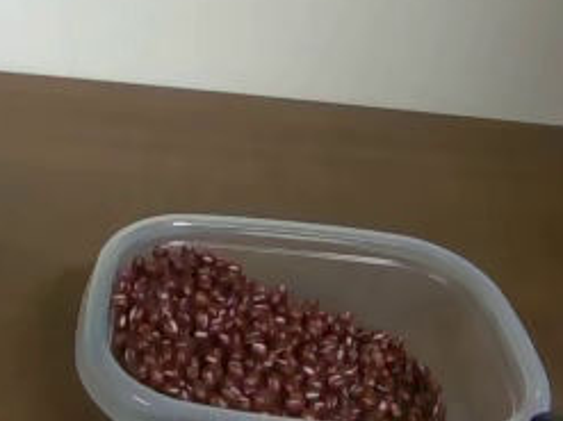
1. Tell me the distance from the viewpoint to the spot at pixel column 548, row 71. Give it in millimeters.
It's 652 mm away.
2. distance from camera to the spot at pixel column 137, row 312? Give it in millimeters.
271 mm or so.
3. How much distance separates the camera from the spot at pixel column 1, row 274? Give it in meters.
The spot at pixel column 1, row 274 sits about 0.372 m away.
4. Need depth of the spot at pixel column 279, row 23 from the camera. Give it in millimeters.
It's 604 mm away.
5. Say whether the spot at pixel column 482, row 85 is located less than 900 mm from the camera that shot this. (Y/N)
Y
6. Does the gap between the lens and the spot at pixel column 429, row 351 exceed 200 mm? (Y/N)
Y
